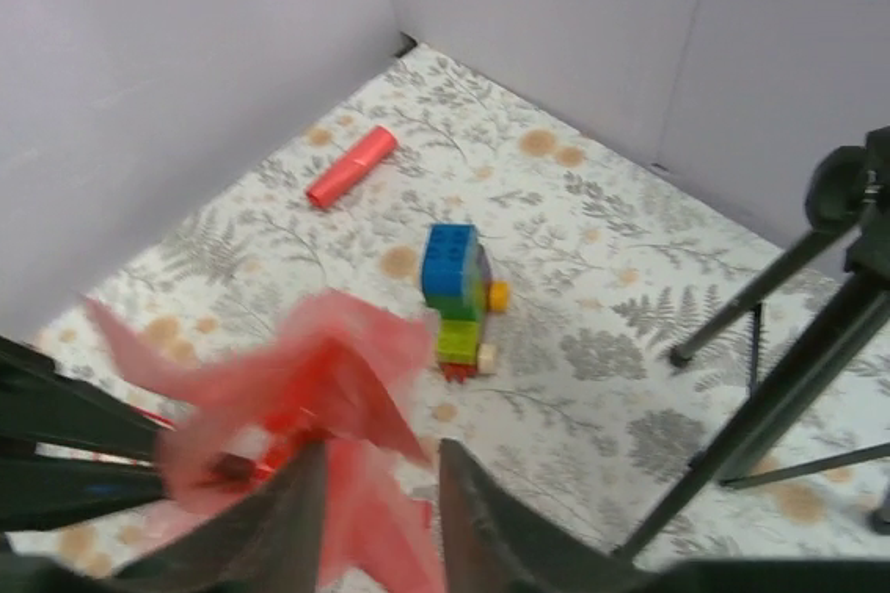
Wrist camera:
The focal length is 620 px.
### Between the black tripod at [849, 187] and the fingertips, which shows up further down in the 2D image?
the fingertips

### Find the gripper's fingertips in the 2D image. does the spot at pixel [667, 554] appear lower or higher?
lower

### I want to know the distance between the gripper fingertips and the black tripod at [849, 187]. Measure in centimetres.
18.5

